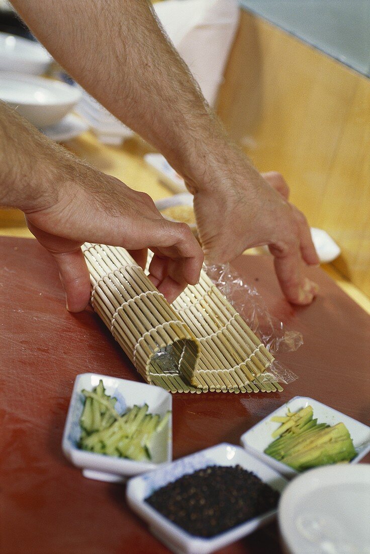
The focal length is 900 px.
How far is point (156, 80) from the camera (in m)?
0.96
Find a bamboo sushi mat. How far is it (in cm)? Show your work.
Pixel: (177, 329)
Edges: (82, 249), (280, 391)
Size in the image = sqrt((280 - 82)^2 + (391 - 249)^2) = 244 px
Actual size ≈ 22.6 cm
Depth = focal length * actual size / size in the image = 900 * 22.6 / 244 = 83.4 cm
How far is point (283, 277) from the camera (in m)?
1.02
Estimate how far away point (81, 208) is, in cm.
77.6
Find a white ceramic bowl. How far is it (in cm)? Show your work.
Pixel: (123, 402)
Edges: (74, 464), (162, 389)
Size in the image = sqrt((162 - 74)^2 + (464 - 389)^2) = 116 px
Actual size ≈ 9.0 cm
Depth = focal length * actual size / size in the image = 900 * 9.0 / 116 = 69.8 cm
